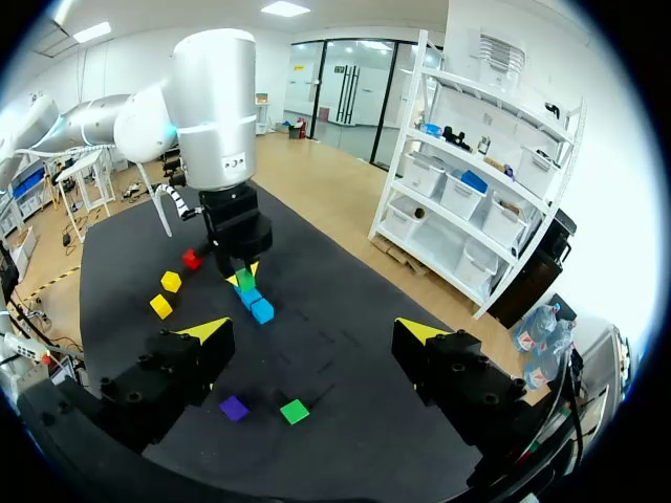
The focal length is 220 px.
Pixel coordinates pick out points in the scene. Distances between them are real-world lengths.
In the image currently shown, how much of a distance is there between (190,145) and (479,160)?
1.42 meters

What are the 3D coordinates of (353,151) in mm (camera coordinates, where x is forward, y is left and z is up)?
(3646, -582, 1631)

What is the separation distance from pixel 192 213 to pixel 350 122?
3807 millimetres

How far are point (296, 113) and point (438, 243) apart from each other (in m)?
3.88

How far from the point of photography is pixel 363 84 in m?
2.85

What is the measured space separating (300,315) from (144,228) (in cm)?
52.5

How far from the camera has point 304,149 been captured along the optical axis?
3.52 metres

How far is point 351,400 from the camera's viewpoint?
288mm

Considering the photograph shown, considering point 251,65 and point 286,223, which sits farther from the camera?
point 286,223

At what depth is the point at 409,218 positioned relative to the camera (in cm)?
150.8

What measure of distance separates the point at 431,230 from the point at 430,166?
735 millimetres

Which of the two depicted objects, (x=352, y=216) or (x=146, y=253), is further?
(x=352, y=216)

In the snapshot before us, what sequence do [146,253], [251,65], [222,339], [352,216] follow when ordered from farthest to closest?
[352,216] → [146,253] → [251,65] → [222,339]

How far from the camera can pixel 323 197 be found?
2.32 meters

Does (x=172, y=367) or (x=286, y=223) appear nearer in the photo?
(x=172, y=367)

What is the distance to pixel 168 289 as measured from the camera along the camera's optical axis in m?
0.37

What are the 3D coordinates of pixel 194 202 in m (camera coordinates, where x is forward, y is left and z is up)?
(0.637, 0.414, 0.135)

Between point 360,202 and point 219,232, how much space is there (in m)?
2.21

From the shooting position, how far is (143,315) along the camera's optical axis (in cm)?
32.1

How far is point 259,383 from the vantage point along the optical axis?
29.1 cm

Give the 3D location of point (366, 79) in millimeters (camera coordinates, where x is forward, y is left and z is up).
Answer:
(2762, -726, 2627)

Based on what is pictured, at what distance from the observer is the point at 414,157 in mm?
1326

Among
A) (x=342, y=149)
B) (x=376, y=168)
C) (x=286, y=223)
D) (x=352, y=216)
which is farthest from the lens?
(x=342, y=149)
